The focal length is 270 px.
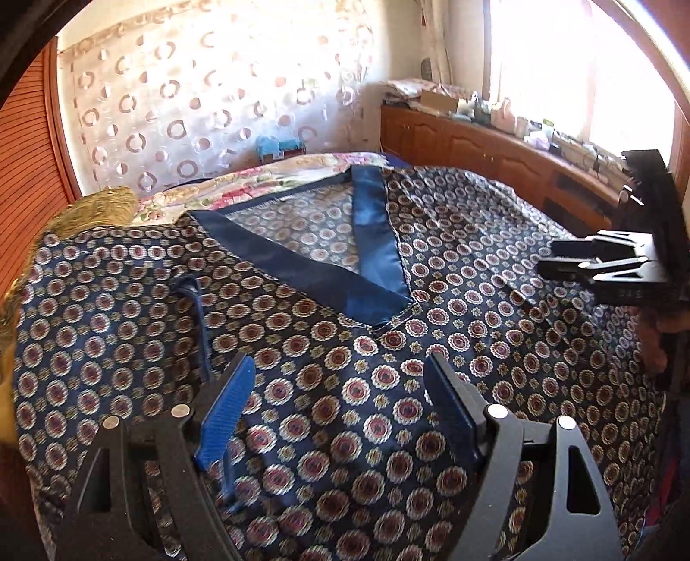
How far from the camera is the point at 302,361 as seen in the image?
155 millimetres

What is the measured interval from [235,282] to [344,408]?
0.428ft

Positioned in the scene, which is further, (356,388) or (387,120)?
(387,120)

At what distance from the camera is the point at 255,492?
0.322 ft

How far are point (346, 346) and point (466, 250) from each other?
0.512ft

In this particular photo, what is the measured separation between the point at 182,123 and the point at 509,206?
194.8cm

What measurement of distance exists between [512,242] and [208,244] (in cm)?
31.8

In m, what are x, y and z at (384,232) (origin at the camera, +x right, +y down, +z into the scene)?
(0.043, -0.057, 0.251)

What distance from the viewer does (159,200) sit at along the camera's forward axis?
97.5 centimetres

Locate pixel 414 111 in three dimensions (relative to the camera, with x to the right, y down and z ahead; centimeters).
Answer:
(53.3, -128.6, 154.5)

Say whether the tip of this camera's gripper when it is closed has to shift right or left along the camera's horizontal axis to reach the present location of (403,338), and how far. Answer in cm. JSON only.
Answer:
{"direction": "right", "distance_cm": 4.1}

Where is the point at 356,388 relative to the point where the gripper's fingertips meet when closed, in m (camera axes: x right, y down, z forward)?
(0.010, 0.019, 0.012)

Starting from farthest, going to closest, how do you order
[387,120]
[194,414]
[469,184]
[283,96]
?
[387,120], [283,96], [469,184], [194,414]

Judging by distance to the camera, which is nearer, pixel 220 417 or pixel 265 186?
pixel 220 417

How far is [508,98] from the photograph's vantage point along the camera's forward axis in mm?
1092

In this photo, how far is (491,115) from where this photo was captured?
1273mm

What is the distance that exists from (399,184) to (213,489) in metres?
0.337

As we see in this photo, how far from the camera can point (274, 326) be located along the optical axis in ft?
0.571

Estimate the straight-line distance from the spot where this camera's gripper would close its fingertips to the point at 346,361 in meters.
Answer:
0.025

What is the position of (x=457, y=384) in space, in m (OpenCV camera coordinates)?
(0.042, 0.033, 0.085)

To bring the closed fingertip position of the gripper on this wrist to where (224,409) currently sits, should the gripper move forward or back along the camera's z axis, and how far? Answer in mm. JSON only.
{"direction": "back", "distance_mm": 52}

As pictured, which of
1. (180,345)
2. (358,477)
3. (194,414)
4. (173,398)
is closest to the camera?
(194,414)

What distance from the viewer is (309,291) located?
0.196m

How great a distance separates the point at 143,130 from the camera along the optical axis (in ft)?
3.941

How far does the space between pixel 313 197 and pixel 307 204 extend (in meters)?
0.018

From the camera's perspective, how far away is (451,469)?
4.16 inches

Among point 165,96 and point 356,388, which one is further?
point 165,96
